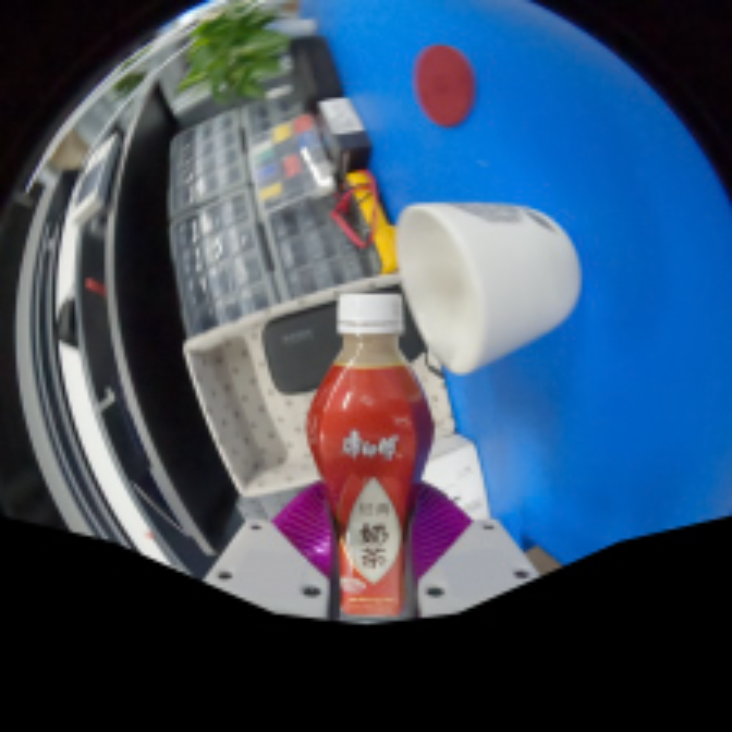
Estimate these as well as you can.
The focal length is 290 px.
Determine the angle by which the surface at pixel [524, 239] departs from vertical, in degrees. 7°.
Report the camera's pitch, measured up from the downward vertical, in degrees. 85°.
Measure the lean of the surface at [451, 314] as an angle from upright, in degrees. 12°.
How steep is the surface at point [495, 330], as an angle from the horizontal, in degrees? 86°.
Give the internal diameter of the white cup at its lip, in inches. 3.3 in.
